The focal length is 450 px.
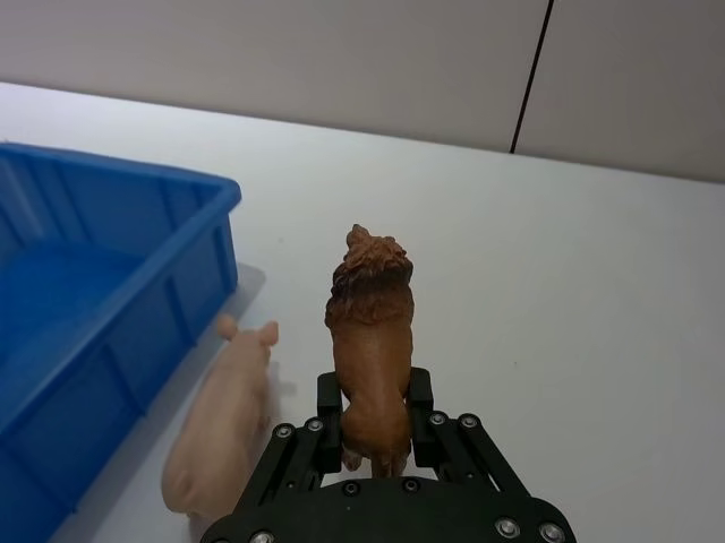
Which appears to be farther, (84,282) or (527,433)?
(84,282)

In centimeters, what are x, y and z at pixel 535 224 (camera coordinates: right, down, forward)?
(15.0, -4.1, 38.1)

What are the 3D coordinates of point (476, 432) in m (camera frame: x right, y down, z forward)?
(0.037, 0.051, 0.142)

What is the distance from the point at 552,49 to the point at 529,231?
183 millimetres

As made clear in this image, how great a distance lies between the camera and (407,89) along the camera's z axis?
46.9cm

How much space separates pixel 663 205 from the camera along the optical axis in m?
0.412

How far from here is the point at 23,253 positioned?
1.007 feet

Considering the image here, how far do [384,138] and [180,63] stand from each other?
0.821ft

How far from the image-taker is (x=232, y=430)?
16.8 centimetres

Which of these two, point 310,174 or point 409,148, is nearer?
point 310,174

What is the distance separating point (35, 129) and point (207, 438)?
475 mm

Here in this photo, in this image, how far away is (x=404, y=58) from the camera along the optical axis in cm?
44.9

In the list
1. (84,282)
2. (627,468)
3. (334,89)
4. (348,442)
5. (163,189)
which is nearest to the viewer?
(348,442)

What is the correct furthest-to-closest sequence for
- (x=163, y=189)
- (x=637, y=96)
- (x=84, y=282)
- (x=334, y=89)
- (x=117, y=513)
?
1. (x=334, y=89)
2. (x=637, y=96)
3. (x=84, y=282)
4. (x=163, y=189)
5. (x=117, y=513)

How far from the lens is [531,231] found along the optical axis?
0.373m

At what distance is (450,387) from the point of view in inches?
9.86

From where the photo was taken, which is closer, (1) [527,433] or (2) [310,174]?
(1) [527,433]

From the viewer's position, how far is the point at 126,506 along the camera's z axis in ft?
0.623

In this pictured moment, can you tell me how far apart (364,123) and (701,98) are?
1.067 ft

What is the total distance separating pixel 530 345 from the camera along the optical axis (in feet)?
0.911

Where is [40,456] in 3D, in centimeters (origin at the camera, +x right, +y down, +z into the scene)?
(-11.5, 6.7, 15.9)

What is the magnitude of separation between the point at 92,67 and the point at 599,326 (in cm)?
60.9

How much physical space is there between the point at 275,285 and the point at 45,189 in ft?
0.535
